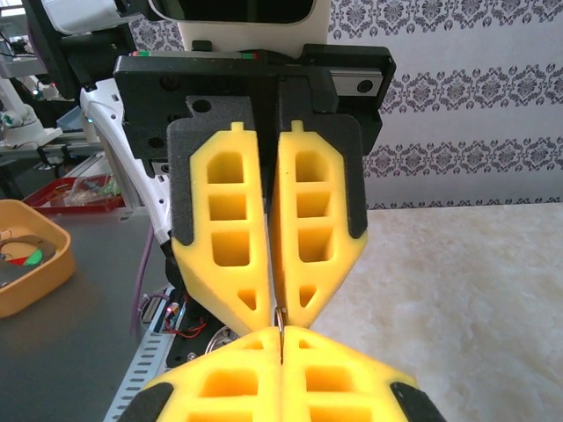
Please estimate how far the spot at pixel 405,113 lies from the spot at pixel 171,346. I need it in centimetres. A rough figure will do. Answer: 56
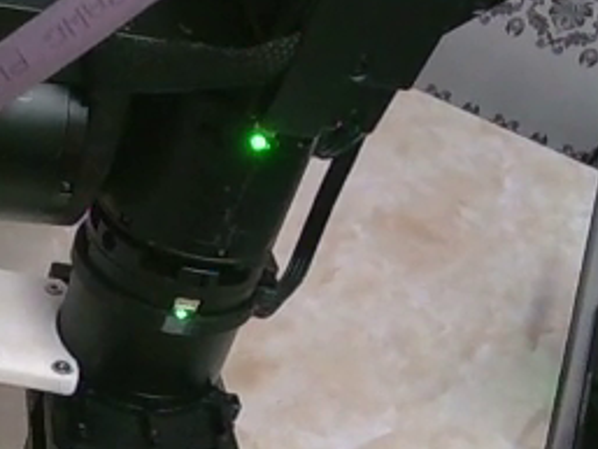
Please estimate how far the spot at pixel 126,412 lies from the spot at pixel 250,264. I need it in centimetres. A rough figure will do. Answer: 6
